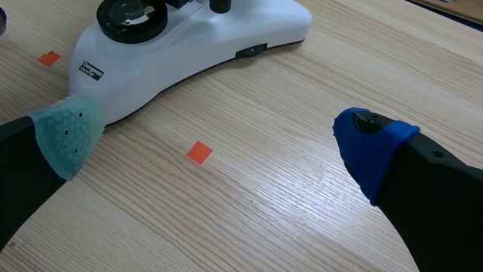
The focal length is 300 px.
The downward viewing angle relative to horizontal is 63 deg.
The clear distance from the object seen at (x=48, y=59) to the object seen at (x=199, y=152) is 0.197 m.
